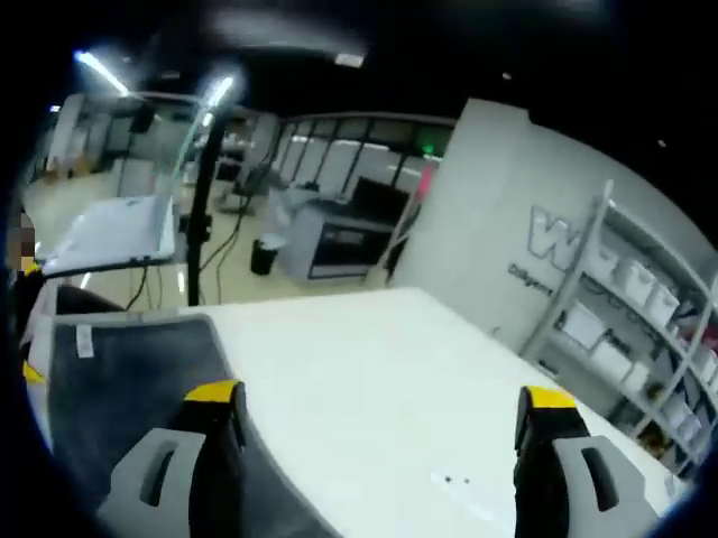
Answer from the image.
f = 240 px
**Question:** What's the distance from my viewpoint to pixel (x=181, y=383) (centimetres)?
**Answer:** Roughly 21.5 cm.

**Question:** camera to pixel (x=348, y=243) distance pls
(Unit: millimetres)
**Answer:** Looks like 2194 mm.

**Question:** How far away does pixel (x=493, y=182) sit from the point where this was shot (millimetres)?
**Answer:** About 2013 mm from the camera.

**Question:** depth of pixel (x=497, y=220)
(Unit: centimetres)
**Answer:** 212.2 cm from the camera.

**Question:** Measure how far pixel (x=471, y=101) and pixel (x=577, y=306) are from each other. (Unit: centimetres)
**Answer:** Roughly 236.7 cm.

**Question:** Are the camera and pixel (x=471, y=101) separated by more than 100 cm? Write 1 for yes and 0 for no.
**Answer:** 1

